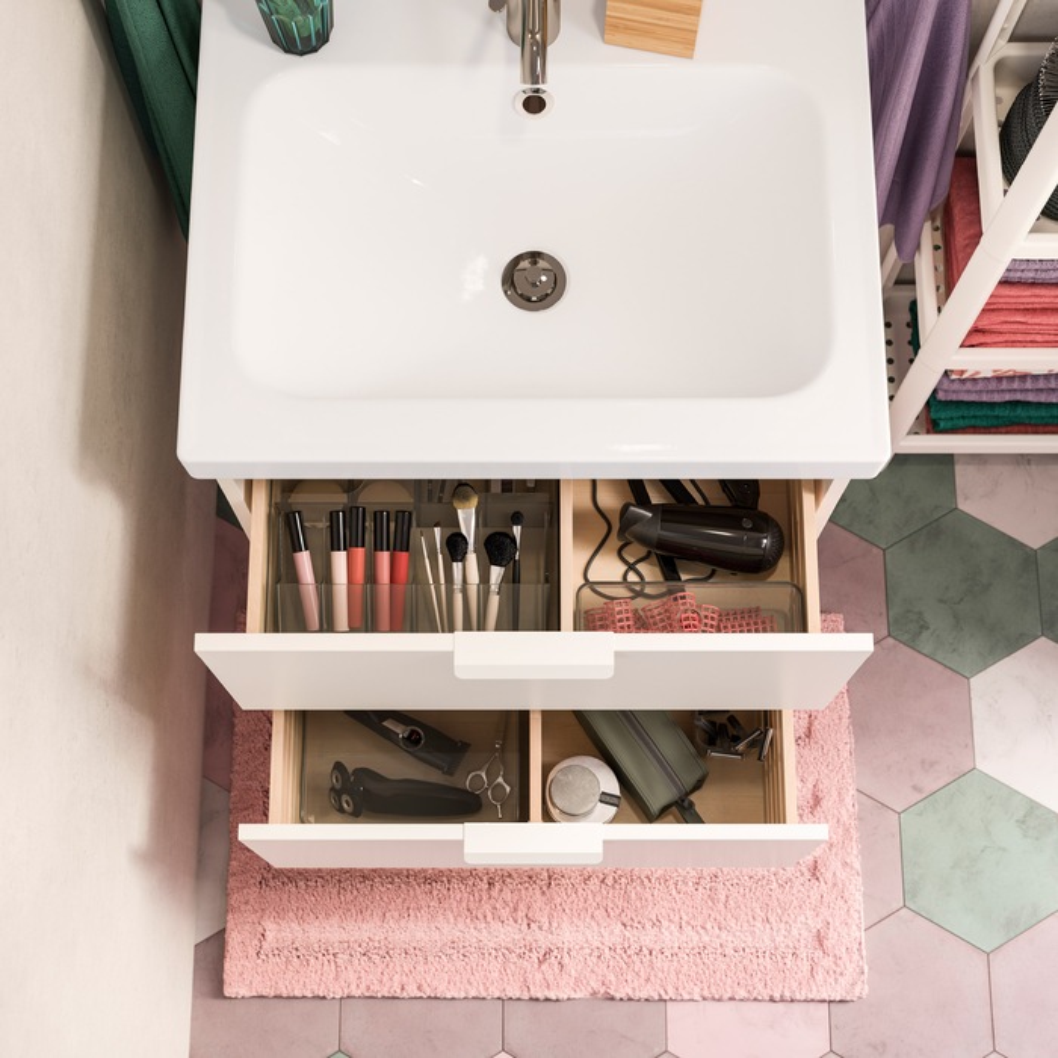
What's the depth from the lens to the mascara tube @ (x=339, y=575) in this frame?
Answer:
1.80 m
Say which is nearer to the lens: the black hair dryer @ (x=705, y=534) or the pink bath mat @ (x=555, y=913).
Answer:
the black hair dryer
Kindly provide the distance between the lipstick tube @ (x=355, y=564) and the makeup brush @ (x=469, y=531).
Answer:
0.12 m
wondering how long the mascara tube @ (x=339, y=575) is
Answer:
0.12 m
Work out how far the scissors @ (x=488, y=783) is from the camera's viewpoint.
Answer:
1.98 m
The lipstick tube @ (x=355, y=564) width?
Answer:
0.02 m
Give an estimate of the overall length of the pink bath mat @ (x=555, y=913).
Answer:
0.81 m
